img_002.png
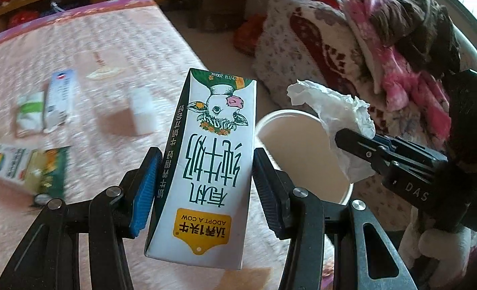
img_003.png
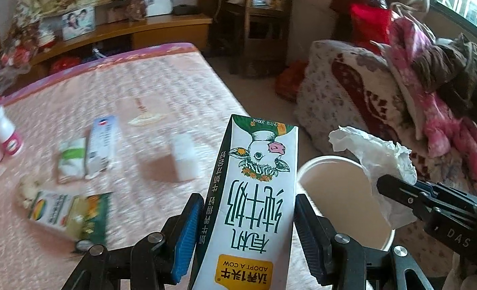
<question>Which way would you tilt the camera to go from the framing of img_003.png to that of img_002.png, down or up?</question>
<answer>down</answer>
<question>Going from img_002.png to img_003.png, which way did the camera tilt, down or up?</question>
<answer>up</answer>
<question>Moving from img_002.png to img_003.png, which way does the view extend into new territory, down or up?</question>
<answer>up</answer>
